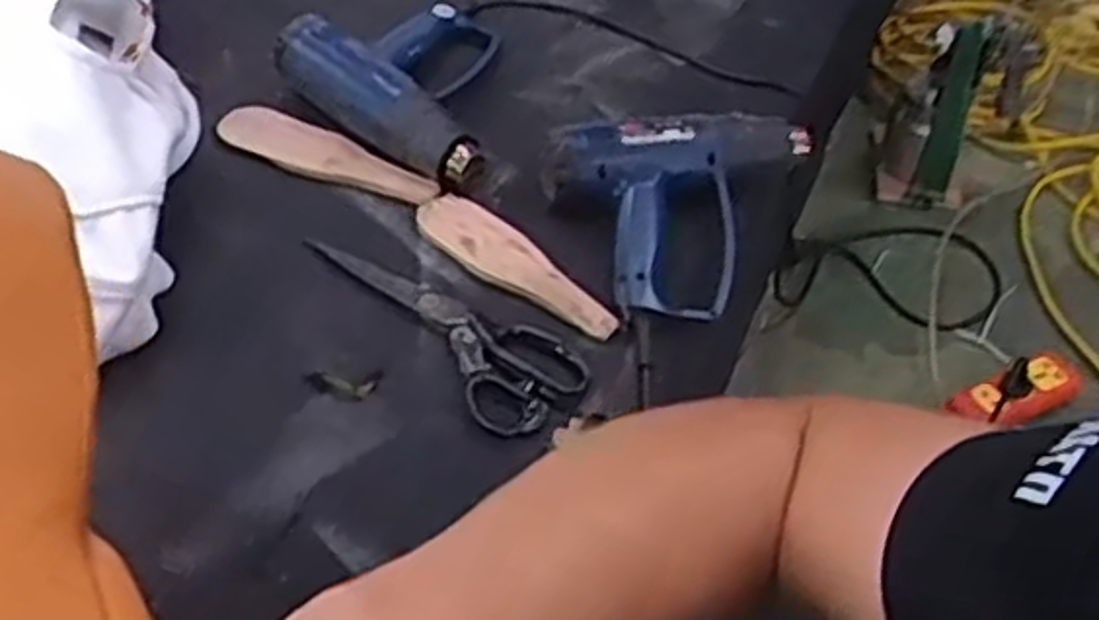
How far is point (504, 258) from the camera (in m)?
0.929
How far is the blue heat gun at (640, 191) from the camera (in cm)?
96.2
